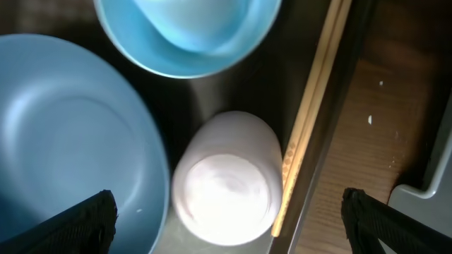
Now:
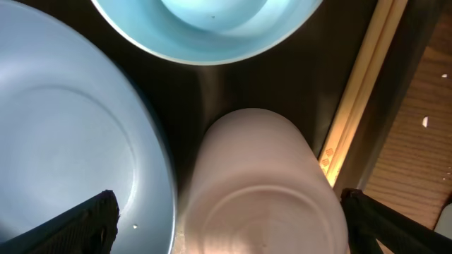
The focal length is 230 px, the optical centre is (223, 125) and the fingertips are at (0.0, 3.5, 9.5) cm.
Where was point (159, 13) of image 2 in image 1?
[158, 41]
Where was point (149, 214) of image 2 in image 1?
[147, 203]
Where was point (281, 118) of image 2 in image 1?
[255, 117]
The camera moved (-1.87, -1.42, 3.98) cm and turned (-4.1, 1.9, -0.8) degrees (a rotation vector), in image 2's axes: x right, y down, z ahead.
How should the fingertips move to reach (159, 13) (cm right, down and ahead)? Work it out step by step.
Same point in image 1: (158, 41)
Lens distortion: small
With the camera's turn undone = (158, 41) rotated by (4.1, -1.9, 0.8) degrees = (149, 20)
Shift in x = 149 - 159 = -10 px
Pixels from centre = 149 - 223 = -74 px
Depth = (focal length × move right - pixels from centre × move ahead) / shift = (230 × (-1.87) - (-74) × 3.98) / (-10) = (-430.1 - (-294.52)) / (-10) = -135.58 / (-10) = 13.6 cm
Right of the camera = (x - centre x) × depth / focal length = (159 - 223) × 13.6 / 230 = -3.8 cm
Down from the camera = (y - centre y) × depth / focal length = (13 - 125) × 13.6 / 230 = -6.6 cm
From the fingertips = (right, down, depth) - fingertips = (-3.8, -6.6, 13.6) - (0.0, 3.5, 9.5) = (-3.8, -10.1, 4.1) cm
Would the fingertips close on that exact spot? no
